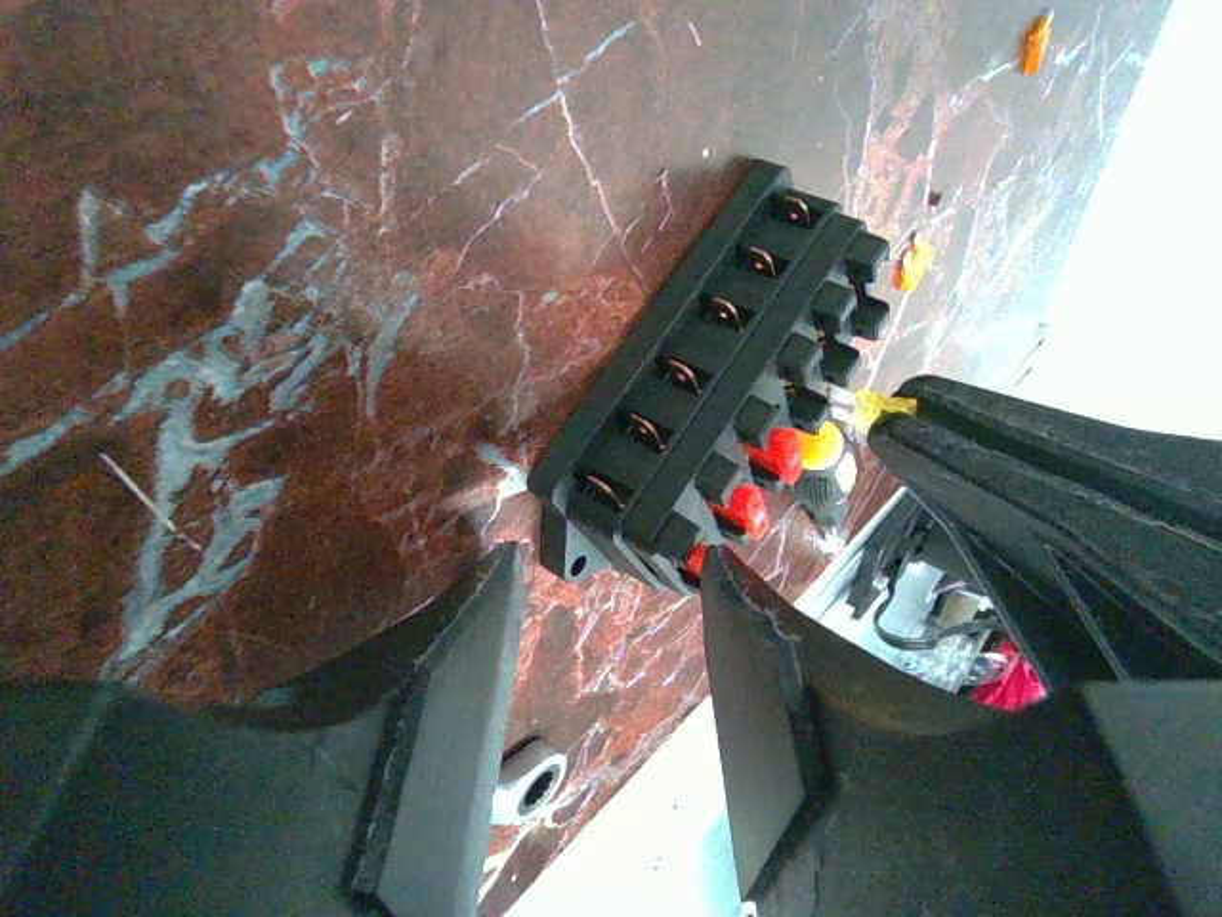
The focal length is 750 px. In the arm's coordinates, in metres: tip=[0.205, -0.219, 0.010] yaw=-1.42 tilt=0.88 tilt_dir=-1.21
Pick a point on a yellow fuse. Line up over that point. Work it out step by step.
Yellow fuse: at (871, 402)
Where the gripper would land: (552, 531)
Offset right in the image ≈ 0.055 m
Offset up in the image ≈ 0.019 m
Image right, in the arm's axes = (cos(yaw), sin(yaw)) = (cos(-1.42), sin(-1.42)) = (0.150, -0.989)
Image up, in the arm's axes = (-sin(yaw), cos(yaw)) = (0.989, 0.150)
Move = offset right × image right + offset up × image up = 0.055 × (0.150, -0.989) + 0.019 × (0.989, 0.150) = (0.027, -0.052) m
Goal = tip + move = (0.205, -0.219) + (0.027, -0.052) = (0.232, -0.271) m
Length of the move = √(0.027² + (-0.052)²) = 0.059 m
Lined up before moving (within 0.02 m)? 0.059 ≥ 0.02, so no
